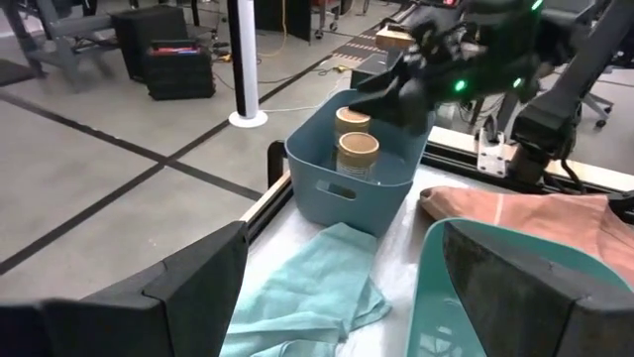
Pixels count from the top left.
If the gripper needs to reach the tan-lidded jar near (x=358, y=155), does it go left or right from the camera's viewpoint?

right

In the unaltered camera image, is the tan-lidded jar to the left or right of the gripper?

right

